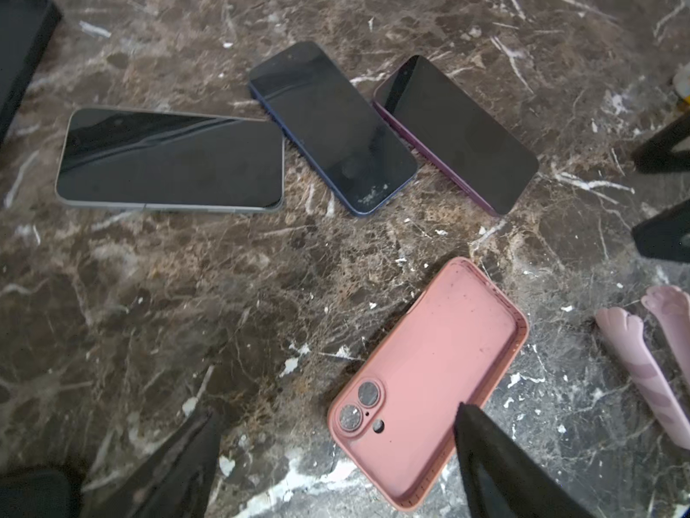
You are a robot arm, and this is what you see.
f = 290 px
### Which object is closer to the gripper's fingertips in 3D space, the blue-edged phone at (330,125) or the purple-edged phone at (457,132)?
The blue-edged phone

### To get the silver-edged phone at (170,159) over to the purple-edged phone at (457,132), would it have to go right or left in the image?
Right

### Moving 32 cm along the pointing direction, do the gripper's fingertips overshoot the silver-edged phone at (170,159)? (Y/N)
Y

